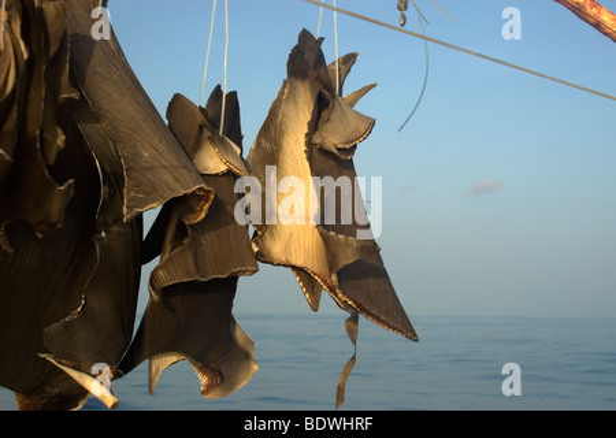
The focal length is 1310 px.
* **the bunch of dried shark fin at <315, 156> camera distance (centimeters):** 190
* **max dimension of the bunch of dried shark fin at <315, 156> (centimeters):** 54
